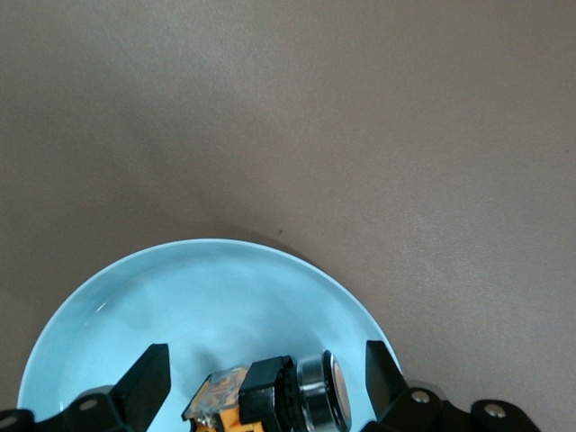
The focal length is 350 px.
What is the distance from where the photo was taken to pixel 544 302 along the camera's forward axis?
0.580 feet

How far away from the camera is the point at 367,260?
0.177 metres

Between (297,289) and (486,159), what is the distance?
0.114 metres

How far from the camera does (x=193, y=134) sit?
0.173 meters

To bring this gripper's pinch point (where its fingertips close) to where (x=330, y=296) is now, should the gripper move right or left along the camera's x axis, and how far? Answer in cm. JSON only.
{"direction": "right", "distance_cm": 3.0}

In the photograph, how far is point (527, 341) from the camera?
179 mm

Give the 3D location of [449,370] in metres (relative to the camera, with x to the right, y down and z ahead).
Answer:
(0.083, 0.079, 0.181)

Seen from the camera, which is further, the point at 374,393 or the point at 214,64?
the point at 214,64

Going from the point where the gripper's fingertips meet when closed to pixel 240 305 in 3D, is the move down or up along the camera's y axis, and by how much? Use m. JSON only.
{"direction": "up", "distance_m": 0.019}

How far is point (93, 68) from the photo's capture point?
17.1cm

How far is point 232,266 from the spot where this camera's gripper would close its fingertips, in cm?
4.5

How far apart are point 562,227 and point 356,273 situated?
106mm

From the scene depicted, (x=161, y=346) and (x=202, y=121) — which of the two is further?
(x=202, y=121)

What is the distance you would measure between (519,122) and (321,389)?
0.514 ft

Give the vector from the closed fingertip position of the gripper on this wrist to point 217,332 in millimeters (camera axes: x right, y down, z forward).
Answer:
(-28, -4, 15)

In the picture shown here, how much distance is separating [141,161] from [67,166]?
0.125 ft

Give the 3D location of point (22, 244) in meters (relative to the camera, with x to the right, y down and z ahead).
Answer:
(-0.139, 0.013, 0.179)

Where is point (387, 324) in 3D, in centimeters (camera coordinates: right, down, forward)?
(5.0, 5.4, 18.0)

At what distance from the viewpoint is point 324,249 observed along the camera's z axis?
0.177 metres

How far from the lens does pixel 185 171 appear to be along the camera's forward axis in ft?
0.573

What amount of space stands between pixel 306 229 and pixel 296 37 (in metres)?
0.094

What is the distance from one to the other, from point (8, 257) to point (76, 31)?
120 millimetres

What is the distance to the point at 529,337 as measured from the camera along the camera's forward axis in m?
0.178

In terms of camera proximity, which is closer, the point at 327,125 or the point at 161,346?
the point at 161,346

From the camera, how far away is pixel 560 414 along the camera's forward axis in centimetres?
18.1
